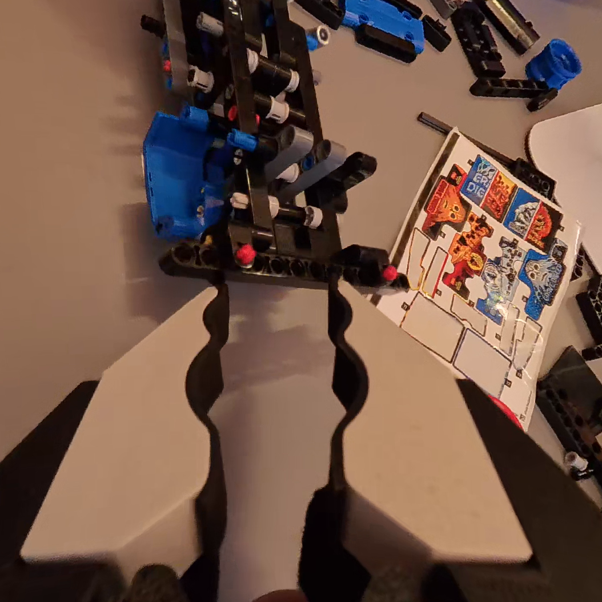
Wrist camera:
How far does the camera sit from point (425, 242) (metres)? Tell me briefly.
In this image, the depth of point (425, 242) is roughly 0.251m.

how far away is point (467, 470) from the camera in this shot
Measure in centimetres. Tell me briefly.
From the viewpoint of this photo, point (467, 470) is 7.4cm away.

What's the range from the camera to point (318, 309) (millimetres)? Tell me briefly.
Point (318, 309) lies at roughly 208mm from the camera.

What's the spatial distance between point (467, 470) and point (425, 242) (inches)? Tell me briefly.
Between point (467, 470) and point (425, 242), the distance is 7.5in.

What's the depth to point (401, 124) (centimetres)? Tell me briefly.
Point (401, 124) lies at roughly 27.6cm from the camera.

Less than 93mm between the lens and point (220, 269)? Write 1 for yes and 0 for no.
0

